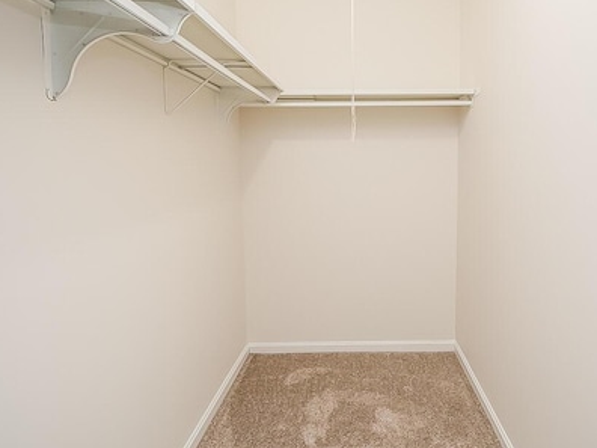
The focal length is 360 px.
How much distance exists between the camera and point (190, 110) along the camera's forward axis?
1885mm

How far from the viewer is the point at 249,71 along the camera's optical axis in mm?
1785

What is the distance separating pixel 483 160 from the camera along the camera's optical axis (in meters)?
1.95

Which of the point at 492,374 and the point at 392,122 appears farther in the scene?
the point at 392,122

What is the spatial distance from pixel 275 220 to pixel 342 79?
3.82 feet

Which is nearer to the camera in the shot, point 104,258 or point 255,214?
point 104,258

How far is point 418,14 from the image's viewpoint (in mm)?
2372

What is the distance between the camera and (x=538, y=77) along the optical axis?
1256 mm

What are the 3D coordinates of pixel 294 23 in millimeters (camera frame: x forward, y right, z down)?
(2512, -7, -1451)

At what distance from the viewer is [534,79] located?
4.25 feet

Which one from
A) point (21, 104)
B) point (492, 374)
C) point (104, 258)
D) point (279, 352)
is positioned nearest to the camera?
point (21, 104)

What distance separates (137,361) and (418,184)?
1.99 m

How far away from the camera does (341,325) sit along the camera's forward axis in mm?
2859

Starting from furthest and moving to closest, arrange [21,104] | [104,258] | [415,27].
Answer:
[415,27] > [104,258] > [21,104]

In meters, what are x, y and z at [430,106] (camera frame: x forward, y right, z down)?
(2.30, 0.92, -0.81)

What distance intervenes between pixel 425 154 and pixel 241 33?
5.26 ft

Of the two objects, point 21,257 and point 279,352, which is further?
point 279,352

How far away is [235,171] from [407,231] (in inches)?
52.5

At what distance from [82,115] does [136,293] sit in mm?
675

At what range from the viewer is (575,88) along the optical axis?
3.36 feet

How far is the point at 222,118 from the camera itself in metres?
2.26

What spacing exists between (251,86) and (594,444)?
6.58ft

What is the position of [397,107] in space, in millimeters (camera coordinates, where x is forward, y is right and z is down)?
(2497, 739, -857)
